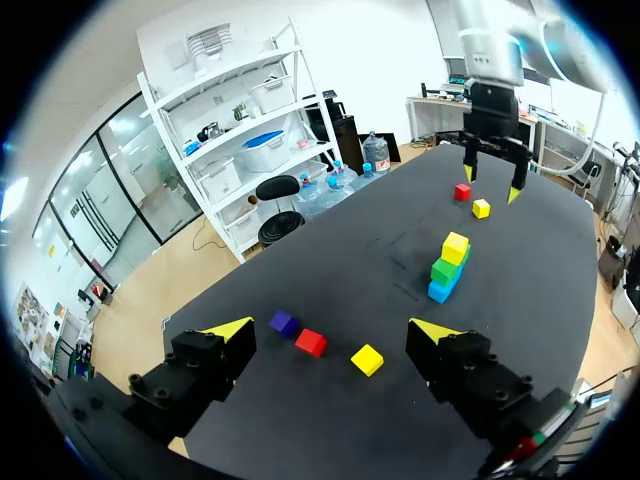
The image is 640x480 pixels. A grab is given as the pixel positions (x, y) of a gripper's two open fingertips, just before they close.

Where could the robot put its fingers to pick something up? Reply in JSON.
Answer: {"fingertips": [[273, 336], [295, 314]]}

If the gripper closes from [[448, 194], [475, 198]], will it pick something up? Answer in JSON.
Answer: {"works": true}

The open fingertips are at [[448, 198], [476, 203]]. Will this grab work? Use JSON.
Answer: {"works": false, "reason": "slips"}

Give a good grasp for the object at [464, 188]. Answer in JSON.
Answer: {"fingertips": [[451, 192], [473, 197]]}

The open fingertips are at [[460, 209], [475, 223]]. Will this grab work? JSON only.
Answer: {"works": false, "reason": "misses"}

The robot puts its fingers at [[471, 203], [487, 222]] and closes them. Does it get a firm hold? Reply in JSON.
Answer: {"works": true}

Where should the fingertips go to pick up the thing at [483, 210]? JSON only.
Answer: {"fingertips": [[467, 213], [492, 212]]}

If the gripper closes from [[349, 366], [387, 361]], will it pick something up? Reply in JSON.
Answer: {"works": true}

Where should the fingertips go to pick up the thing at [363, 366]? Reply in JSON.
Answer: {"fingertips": [[354, 375], [381, 349]]}

